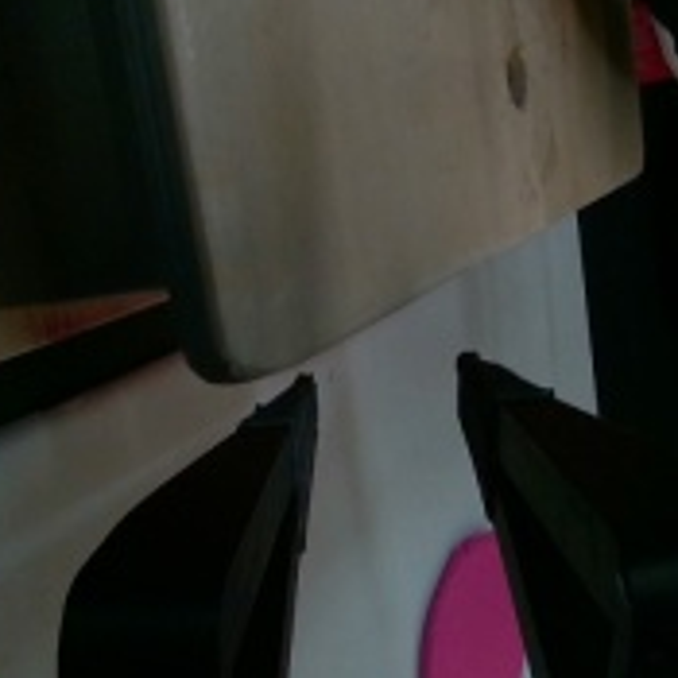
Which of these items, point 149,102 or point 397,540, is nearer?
point 149,102

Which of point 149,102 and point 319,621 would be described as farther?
point 319,621

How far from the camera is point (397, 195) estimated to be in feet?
0.307

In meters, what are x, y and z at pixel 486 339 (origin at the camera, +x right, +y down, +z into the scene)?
(0.076, 0.000, 0.308)

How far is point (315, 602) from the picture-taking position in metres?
0.230

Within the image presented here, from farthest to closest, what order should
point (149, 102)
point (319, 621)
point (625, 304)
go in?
point (625, 304)
point (319, 621)
point (149, 102)

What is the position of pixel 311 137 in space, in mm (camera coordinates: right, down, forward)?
(-4, -20, 81)

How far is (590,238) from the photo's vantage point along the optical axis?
400 millimetres

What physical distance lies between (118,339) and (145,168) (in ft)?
0.381

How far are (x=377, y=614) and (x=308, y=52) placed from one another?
207 mm

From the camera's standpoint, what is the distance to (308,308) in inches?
3.14

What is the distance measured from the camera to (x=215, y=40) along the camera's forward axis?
0.070m

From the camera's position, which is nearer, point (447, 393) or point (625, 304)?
point (447, 393)

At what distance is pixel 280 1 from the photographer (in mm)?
77

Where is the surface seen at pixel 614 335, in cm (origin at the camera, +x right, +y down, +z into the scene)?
(20.0, -0.2, 42.8)

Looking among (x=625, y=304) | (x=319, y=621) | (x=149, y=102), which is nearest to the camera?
(x=149, y=102)

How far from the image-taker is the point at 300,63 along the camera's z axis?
79mm

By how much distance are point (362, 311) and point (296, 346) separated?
0.013 m

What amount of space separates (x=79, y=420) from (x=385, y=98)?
0.377 feet

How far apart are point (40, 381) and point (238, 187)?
0.113 m

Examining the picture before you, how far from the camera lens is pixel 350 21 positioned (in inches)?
3.39

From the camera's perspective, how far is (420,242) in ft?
0.321
